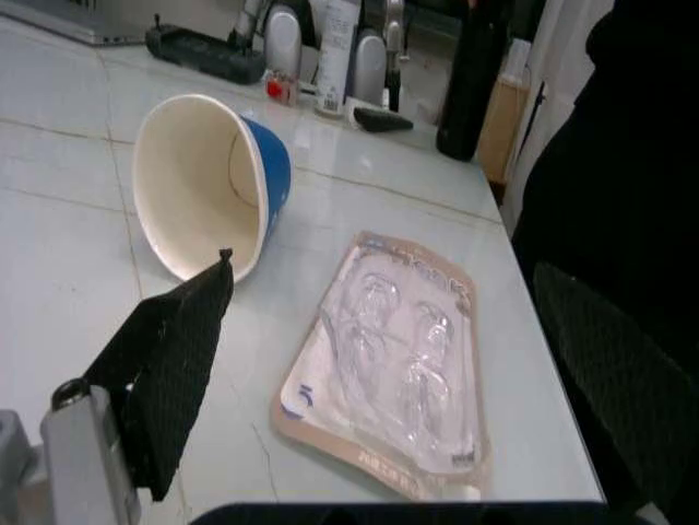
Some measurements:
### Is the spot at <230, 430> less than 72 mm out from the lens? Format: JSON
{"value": false}

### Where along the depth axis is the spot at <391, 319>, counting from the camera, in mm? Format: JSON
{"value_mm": 253}

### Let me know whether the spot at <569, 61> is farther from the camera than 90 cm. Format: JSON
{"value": true}

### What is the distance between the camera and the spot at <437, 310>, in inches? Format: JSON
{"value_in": 10.8}

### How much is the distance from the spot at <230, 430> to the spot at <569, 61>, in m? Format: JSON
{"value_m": 1.842}

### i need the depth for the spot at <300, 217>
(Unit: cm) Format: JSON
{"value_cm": 33.7}

